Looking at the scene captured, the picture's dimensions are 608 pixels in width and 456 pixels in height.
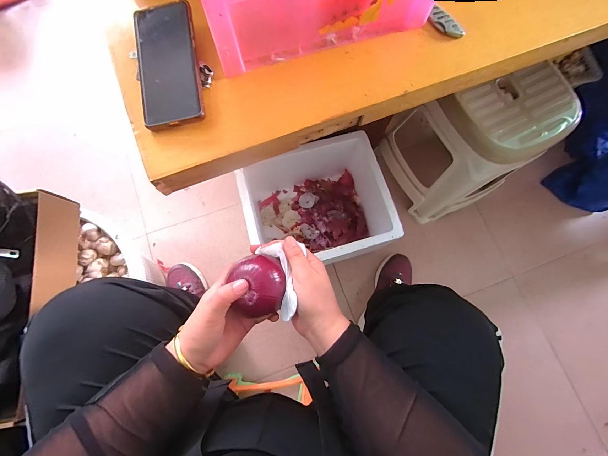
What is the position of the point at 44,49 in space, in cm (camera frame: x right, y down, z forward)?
(-90.8, -62.5, 90.6)

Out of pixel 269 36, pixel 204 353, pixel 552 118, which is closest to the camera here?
pixel 204 353

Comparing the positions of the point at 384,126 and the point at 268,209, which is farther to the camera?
the point at 268,209

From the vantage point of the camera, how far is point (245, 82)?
0.34 metres

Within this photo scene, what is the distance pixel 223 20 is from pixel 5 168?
0.99m

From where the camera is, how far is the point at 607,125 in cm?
80.0

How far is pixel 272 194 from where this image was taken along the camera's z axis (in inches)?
31.64

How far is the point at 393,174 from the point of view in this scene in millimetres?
778

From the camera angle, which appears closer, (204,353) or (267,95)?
(204,353)

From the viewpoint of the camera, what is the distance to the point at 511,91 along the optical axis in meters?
0.54

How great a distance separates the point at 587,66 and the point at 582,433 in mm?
1035

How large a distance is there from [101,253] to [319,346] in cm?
50.9

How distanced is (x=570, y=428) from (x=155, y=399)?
3.657 ft

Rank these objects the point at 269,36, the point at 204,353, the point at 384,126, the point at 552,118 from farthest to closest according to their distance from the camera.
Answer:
the point at 384,126
the point at 552,118
the point at 269,36
the point at 204,353

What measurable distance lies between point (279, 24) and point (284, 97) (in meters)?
0.08

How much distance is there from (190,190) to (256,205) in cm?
22.3

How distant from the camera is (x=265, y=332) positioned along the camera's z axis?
2.402 ft

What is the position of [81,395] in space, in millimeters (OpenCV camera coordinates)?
(-231, 174, 269)

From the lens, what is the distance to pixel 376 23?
35.2 cm

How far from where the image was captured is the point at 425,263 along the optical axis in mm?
795

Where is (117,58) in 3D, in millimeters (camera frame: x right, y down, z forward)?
(-248, -225, 344)

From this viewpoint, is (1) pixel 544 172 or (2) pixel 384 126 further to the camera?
(1) pixel 544 172

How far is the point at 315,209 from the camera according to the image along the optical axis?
772 mm
